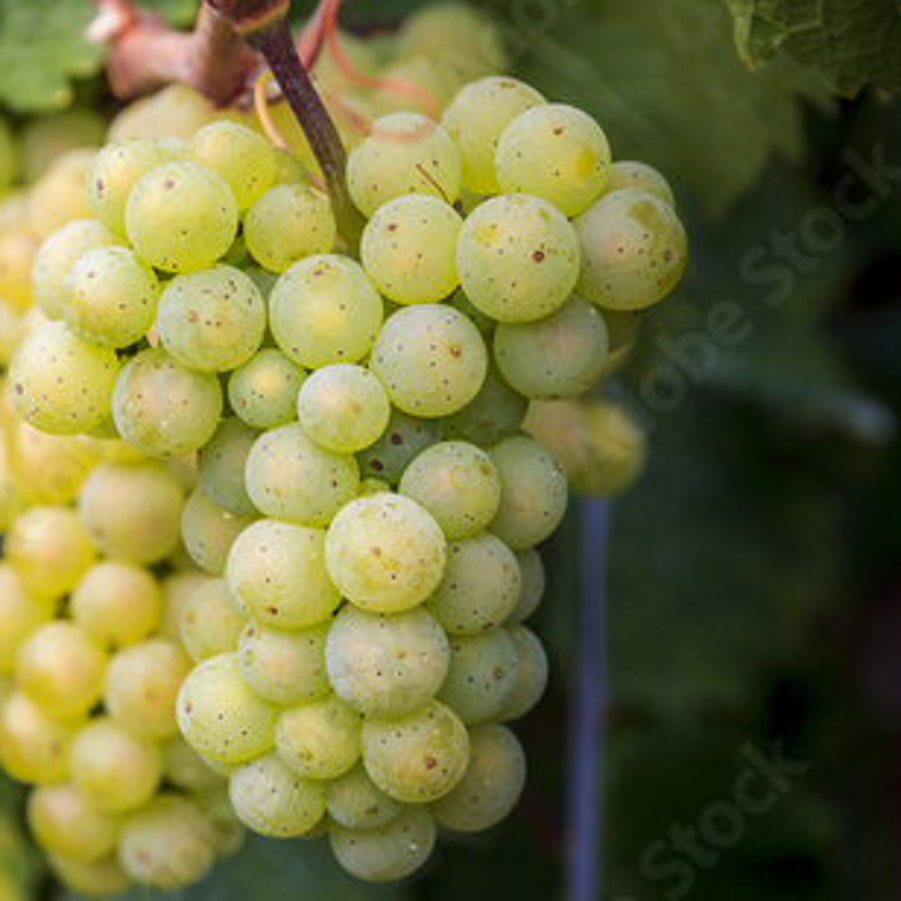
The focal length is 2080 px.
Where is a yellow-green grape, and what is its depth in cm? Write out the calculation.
Location: (384, 551)
Edge pixels: (340, 510), (428, 595)
Span in the image = √((428 - 340)² + (595 - 510)²) = 122 px
Physical span ≈ 1.4 cm
Depth = focal length × physical span / span in the image = 2080 × 1.4 / 122 = 23.9 cm
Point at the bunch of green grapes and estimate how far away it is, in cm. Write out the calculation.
Location: (358, 434)
Edge pixels: (346, 867), (381, 118)
Span in the image = √((381 - 346)² + (867 - 118)²) = 750 px
Physical span ≈ 8.8 cm
Depth = focal length × physical span / span in the image = 2080 × 8.8 / 750 = 24.4 cm
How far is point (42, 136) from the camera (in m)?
0.340
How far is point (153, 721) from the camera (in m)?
0.282
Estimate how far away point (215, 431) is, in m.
0.253
